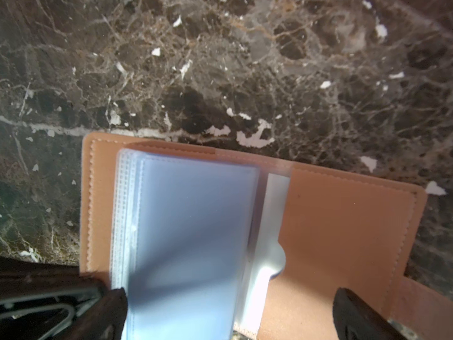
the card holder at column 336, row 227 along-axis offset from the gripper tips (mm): 20
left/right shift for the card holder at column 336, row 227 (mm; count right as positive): 53
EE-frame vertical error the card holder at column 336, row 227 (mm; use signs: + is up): 22
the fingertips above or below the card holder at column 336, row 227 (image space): below
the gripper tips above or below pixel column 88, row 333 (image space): above
